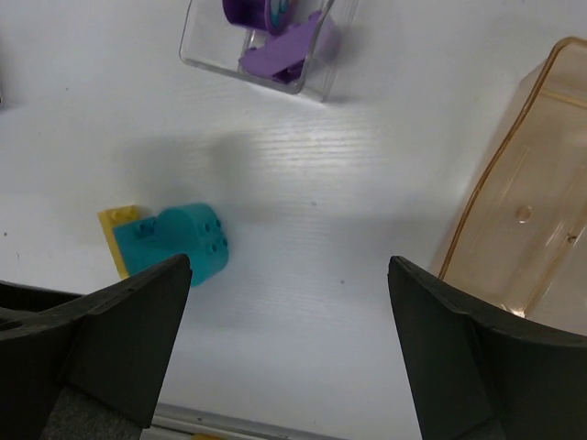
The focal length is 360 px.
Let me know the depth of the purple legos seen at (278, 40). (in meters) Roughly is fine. 0.22
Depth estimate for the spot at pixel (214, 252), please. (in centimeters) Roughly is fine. 28
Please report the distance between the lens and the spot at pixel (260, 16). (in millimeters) 237
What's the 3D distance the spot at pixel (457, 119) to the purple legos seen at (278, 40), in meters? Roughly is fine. 0.12
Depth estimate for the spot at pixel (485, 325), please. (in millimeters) 76
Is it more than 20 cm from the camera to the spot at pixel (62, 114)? yes
